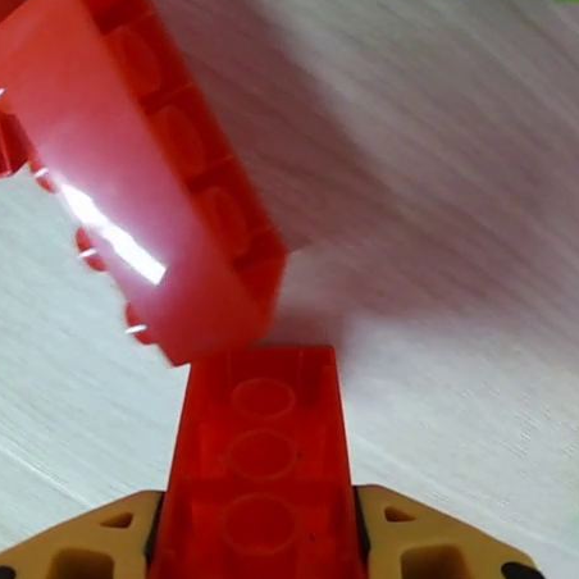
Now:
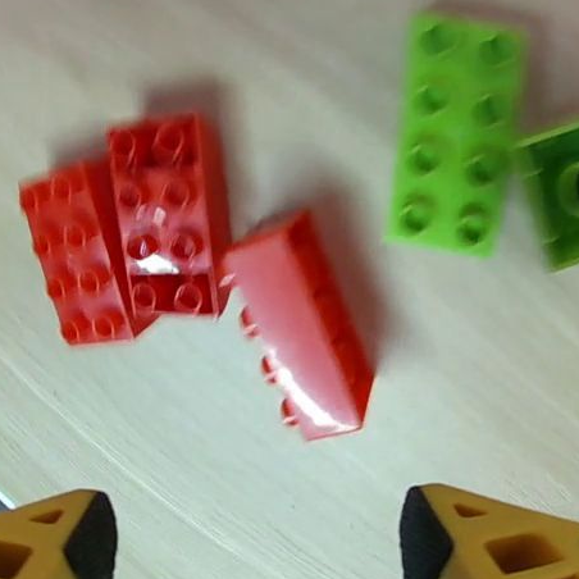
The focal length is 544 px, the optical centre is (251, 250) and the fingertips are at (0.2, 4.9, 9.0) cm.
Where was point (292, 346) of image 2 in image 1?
[107, 190]
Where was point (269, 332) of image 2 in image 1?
[64, 172]
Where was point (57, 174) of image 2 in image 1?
out of view
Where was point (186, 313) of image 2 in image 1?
out of view
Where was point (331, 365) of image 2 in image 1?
[185, 220]
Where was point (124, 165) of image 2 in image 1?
out of view
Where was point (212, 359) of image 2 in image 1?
[38, 256]
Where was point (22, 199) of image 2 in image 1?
out of view
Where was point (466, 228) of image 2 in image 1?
out of view
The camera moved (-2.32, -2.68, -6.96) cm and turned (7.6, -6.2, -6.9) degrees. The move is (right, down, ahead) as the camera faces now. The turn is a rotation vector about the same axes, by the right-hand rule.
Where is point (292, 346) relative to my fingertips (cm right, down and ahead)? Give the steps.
Same point in image 1: (107, 190)
Lens distortion: small
Without the rotation = (107, 190) rotated by (-7.6, 6.2, 6.9) degrees = (173, 250)
Disparity in x = 173 - 292 = -119 px
Pixels from centre = 173 - 251 = -78 px
Depth = (focal length × move right - pixels from centre × move ahead) / disparity = (544 × (-2.32) - (-78) × (-6.96)) / (-119) = (-1262.08 - 542.88) / (-119) = -1804.96 / (-119) = 15.2 cm
Right of the camera = (x - centre x) × depth / focal length = (292 - 251) × 15.2 / 544 = 1.1 cm
Down from the camera = (y - centre y) × depth / focal length = (346 - 250) × 15.2 / 544 = 2.7 cm
From the fingertips = (right, down, depth) - fingertips = (1.1, 2.7, 15.2) - (0.2, 4.9, 9.0) = (0.9, -2.2, 6.2) cm
If I closed now, would that point be between the fingertips? no
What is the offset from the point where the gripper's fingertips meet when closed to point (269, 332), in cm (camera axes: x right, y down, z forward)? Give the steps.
Same point in image 1: (64, 172)
Lens distortion: small
Without the rotation = (64, 172) rotated by (-7.6, 6.2, 6.9) degrees = (135, 228)
Disparity in x = 135 - 269 = -134 px
Pixels from centre = 135 - 251 = -116 px
Depth = (focal length × move right - pixels from centre × move ahead) / disparity = (544 × (-2.32) - (-116) × (-6.96)) / (-134) = (-1262.08 - 807.36) / (-134) = -2069.44 / (-134) = 15.4 cm
Right of the camera = (x - centre x) × depth / focal length = (269 - 251) × 15.4 / 544 = 0.5 cm
Down from the camera = (y - centre y) × depth / focal length = (332 - 250) × 15.4 / 544 = 2.3 cm
From the fingertips = (right, down, depth) - fingertips = (0.5, 2.3, 15.4) - (0.2, 4.9, 9.0) = (0.3, -2.6, 6.4) cm
If I closed now, would that point be between the fingertips? no
